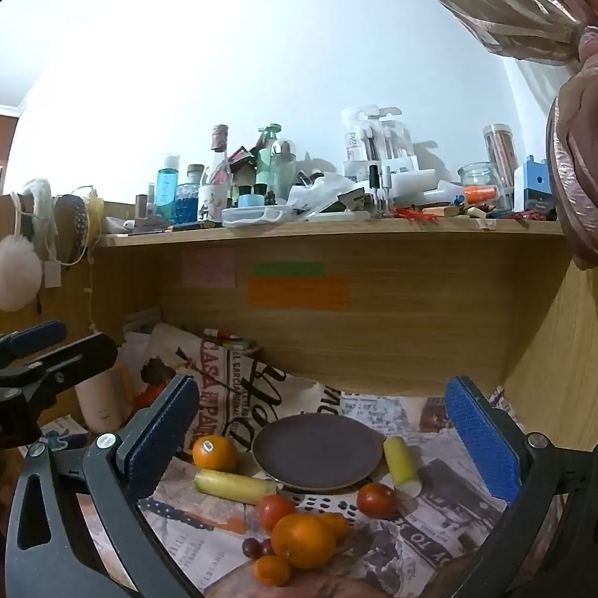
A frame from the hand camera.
Since the red tomato at (375, 501) won't move, the sticker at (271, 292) must go to the right in the image to meet it.
Relative to the dark round plate at (310, 452), the red tomato at (375, 501) in camera depth is closer.
Looking at the image, the red tomato at (375, 501) is positioned relative to the sticker in this vertical direction: down.
the depth move for the red tomato at (375, 501) to reach the sticker, relative to the camera, is farther
For the dark round plate at (310, 452) versus the sticker in the camera frame, the vertical direction is down.
